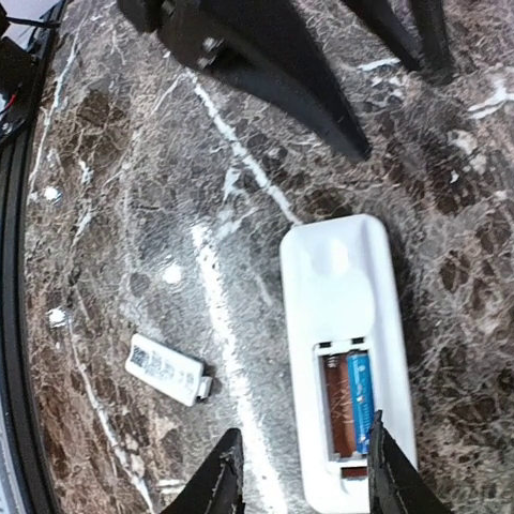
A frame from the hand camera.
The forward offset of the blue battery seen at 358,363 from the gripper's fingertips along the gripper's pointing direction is 48 mm.
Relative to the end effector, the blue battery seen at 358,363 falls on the right.
